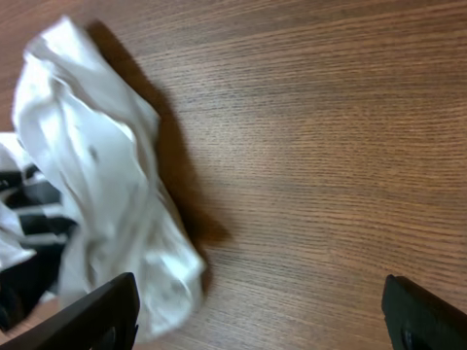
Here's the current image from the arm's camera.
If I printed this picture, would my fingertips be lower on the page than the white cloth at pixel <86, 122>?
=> yes
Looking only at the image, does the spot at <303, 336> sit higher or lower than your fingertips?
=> lower
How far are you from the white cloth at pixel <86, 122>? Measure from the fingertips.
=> approximately 7.8 in
